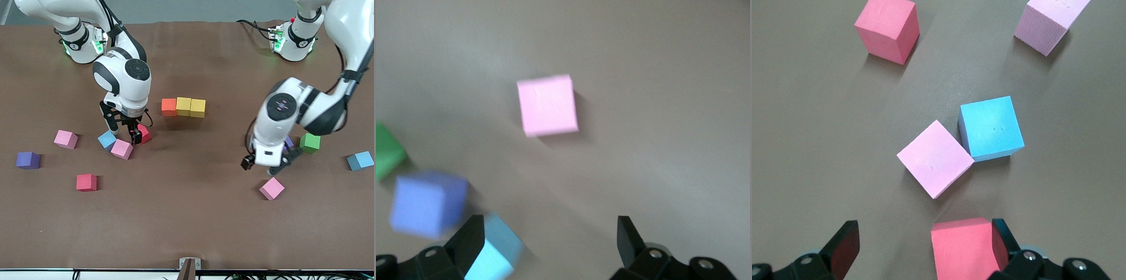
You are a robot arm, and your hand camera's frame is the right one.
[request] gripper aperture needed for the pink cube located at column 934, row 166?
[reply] 60 millimeters
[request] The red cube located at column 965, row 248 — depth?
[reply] 225 millimeters
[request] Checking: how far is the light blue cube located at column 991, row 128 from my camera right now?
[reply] 249 millimeters
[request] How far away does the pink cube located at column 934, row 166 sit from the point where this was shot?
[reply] 242 millimeters
